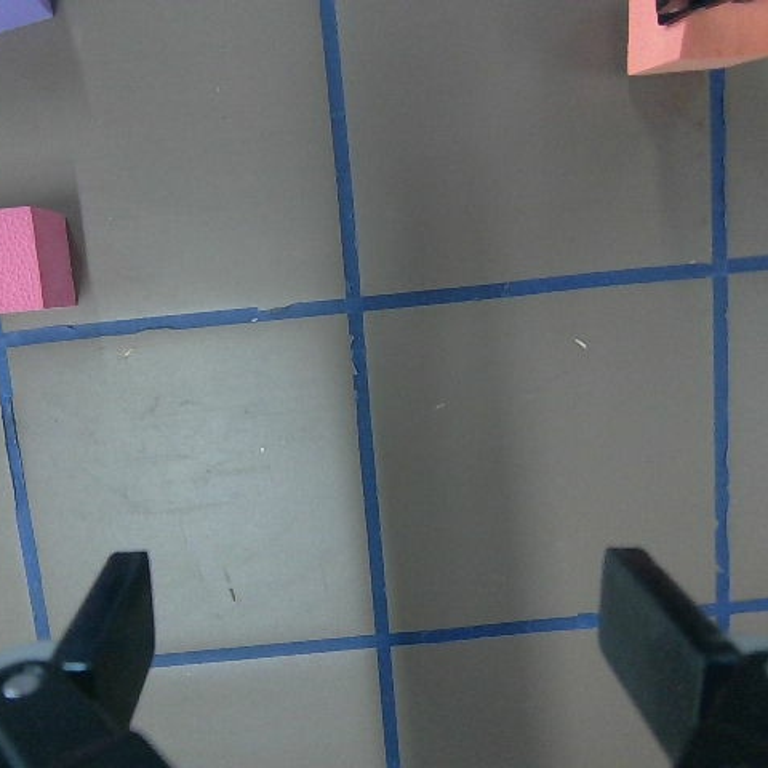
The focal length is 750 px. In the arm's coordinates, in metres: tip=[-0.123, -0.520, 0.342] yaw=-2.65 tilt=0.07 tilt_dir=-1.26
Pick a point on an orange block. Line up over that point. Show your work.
Orange block: at (733, 32)
Spot straight below the gripper: (344, 370)
Error right in the image ~ 0.211 m
Error up in the image ~ 0.190 m
Image right, in the arm's axes = (cos(yaw), sin(yaw)) = (cos(-2.65), sin(-2.65)) = (-0.882, -0.472)
Image up, in the arm's axes = (-sin(yaw), cos(yaw)) = (0.472, -0.882)
Move = error right * image right + error up * image up = 0.211 * (-0.882, -0.472) + 0.190 * (0.472, -0.882) = (-0.096, -0.267) m
Goal = tip + move = (-0.123, -0.520) + (-0.096, -0.267) = (-0.219, -0.787) m
Distance to move = sqrt((-0.096)**2 + (-0.267)**2) = 0.284 m
Lined up already (within 0.02 m)? 0.284 >= 0.02, so no
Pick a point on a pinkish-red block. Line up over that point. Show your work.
Pinkish-red block: at (5, 256)
Spot straight below the gripper: (344, 370)
Error right in the image ~ -0.197 m
Error up in the image ~ 0.076 m
Image right, in the arm's axes = (cos(yaw), sin(yaw)) = (cos(-2.65), sin(-2.65)) = (-0.882, -0.472)
Image up, in the arm's axes = (-sin(yaw), cos(yaw)) = (0.472, -0.882)
Move = error right * image right + error up * image up = -0.197 * (-0.882, -0.472) + 0.076 * (0.472, -0.882) = (0.210, 0.026) m
Goal = tip + move = (-0.123, -0.520) + (0.210, 0.026) = (0.087, -0.494) m
Distance to move = sqrt(0.210**2 + 0.026**2) = 0.212 m
Lined up already (within 0.02 m)? 0.212 >= 0.02, so no
